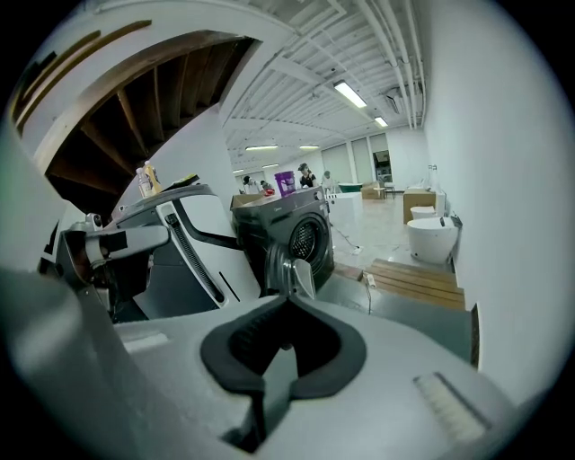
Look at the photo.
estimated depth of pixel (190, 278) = 1.8 feet
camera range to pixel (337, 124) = 11.7 feet
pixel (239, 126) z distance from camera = 8.2 feet
